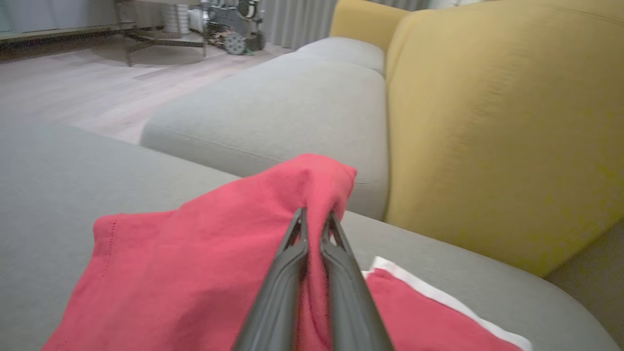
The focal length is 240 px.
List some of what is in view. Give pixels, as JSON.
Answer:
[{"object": "garment", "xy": [195, 272]}]

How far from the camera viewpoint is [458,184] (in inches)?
14.43

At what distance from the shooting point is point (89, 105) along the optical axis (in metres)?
1.17

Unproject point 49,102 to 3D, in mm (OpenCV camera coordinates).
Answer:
(-1299, -456, 1121)

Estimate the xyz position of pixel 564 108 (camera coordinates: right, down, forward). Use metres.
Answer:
(0.300, -0.102, 0.273)

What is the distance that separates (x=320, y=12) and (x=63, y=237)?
3.55m

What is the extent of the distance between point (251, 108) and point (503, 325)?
0.58m

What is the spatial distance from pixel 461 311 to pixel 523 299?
0.579 ft

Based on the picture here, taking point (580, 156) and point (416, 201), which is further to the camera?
point (416, 201)

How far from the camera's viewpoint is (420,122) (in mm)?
471

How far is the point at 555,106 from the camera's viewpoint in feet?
0.90

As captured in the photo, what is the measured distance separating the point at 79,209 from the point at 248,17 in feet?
9.27

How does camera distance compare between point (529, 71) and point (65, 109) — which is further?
point (65, 109)

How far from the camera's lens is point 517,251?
1.301 feet

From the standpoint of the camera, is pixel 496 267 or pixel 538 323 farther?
pixel 496 267

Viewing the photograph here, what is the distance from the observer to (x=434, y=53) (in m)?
0.54

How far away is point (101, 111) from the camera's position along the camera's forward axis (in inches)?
44.94

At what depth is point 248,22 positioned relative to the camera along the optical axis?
2451 mm
